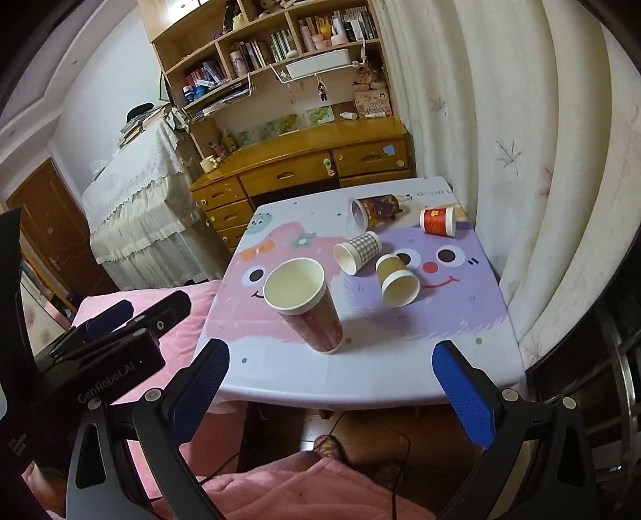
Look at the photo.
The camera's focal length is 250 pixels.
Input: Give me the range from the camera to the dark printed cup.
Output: 688 mm
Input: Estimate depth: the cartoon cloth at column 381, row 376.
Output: 431 mm
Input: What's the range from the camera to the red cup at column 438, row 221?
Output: 612 mm
